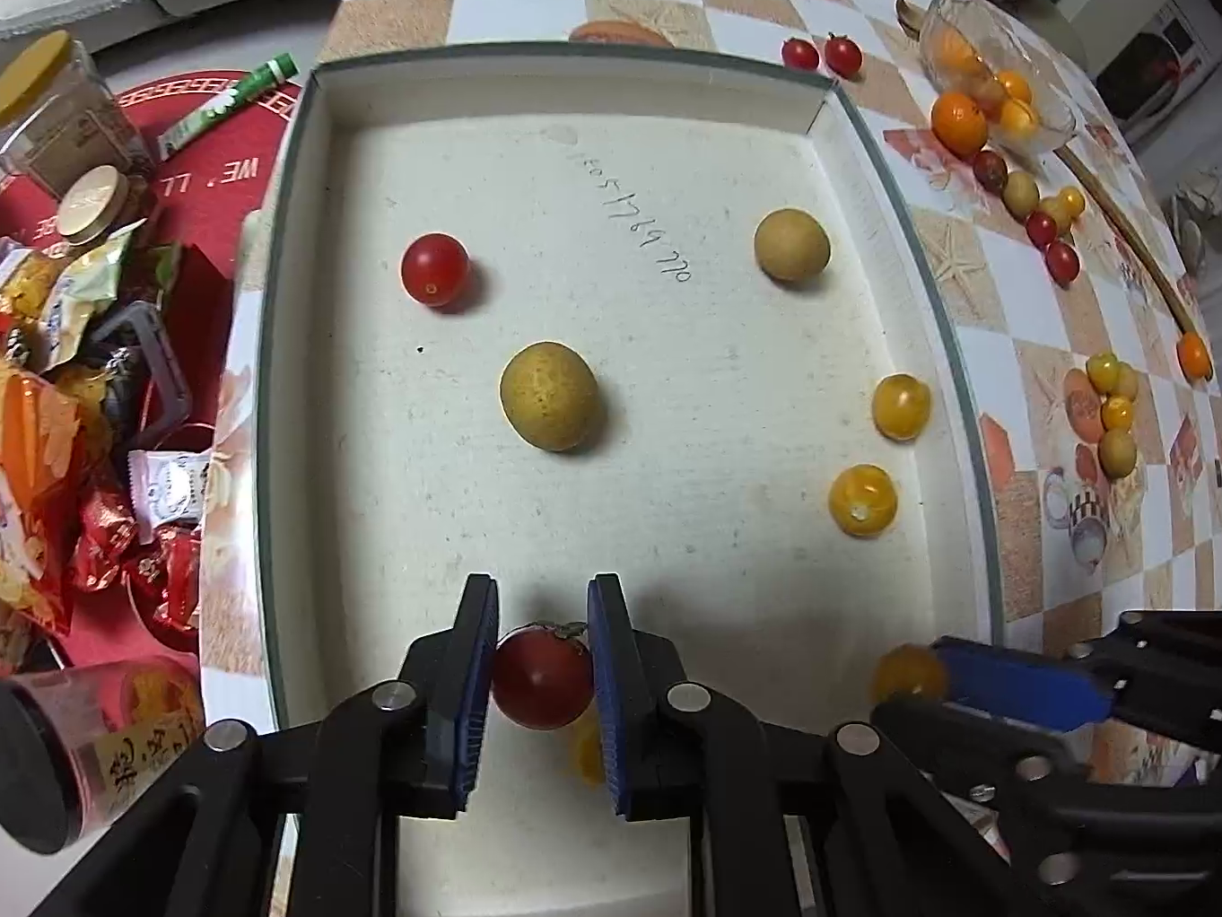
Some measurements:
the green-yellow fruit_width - 1.1 inches
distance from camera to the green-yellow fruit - 5.4 inches
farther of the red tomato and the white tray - the white tray
